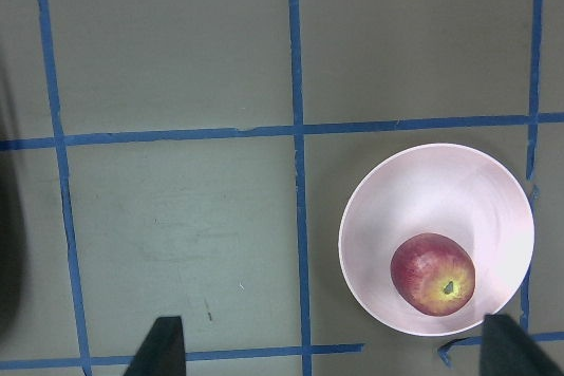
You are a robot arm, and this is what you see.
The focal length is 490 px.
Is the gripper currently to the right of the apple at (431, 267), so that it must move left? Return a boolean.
false

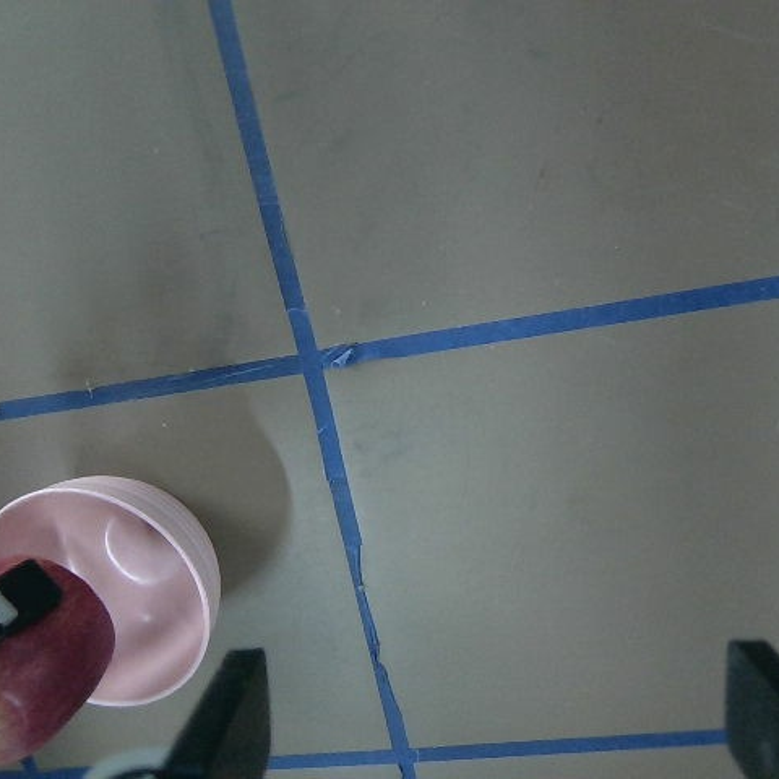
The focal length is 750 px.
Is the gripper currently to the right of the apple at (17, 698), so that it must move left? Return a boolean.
true

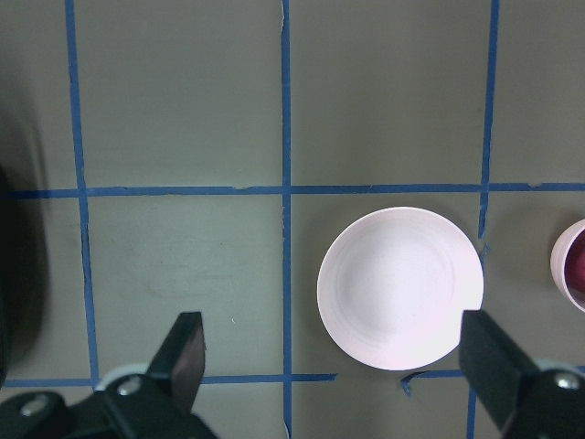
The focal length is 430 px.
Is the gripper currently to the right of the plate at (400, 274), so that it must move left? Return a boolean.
false

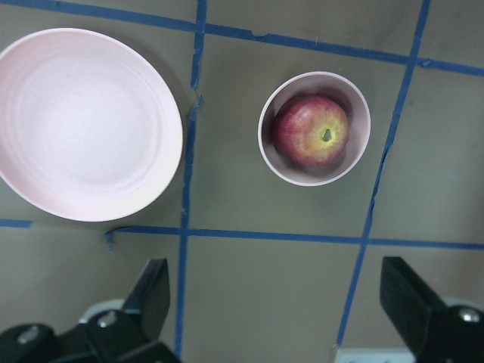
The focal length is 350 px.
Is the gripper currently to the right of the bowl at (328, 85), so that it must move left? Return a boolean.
false

